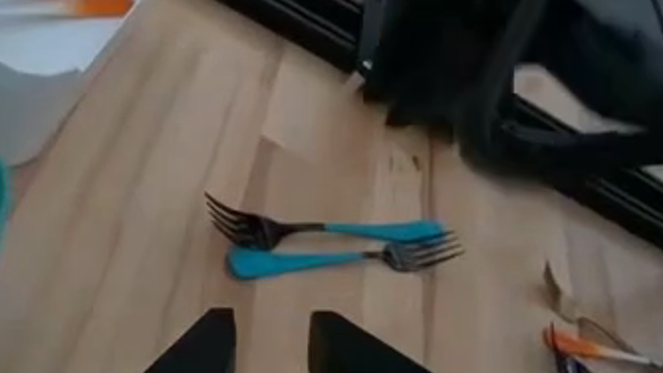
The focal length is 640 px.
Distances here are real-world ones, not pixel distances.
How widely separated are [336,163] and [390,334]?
0.129 metres

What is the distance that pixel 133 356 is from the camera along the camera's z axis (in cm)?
30.0

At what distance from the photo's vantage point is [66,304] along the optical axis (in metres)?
0.295

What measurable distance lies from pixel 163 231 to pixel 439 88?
0.164 metres

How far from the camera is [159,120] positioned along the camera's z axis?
1.304ft

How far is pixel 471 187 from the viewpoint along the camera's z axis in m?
0.539

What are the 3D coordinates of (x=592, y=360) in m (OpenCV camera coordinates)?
(0.188, 0.128, 0.495)

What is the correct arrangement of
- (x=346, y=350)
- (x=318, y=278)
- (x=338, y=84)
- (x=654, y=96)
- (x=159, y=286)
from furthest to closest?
(x=338, y=84) → (x=318, y=278) → (x=159, y=286) → (x=654, y=96) → (x=346, y=350)

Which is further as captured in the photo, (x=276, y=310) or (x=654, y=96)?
(x=276, y=310)

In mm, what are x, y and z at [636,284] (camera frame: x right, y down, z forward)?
(254, 85, 586)

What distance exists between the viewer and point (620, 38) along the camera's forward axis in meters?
0.257

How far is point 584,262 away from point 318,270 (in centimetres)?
27.1

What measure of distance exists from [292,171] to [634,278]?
0.334 m

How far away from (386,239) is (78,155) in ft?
0.689

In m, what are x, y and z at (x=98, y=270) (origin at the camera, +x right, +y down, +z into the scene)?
(-0.120, 0.043, 0.315)

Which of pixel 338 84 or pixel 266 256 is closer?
pixel 266 256

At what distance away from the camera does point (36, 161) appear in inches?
13.06

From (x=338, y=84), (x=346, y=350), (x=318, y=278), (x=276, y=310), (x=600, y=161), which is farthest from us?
(x=600, y=161)

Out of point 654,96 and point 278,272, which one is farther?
point 278,272

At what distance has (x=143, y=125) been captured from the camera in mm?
388

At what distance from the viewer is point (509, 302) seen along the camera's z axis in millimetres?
482

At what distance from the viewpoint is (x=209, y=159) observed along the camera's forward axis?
1.318 feet

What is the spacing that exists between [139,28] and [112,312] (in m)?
0.217
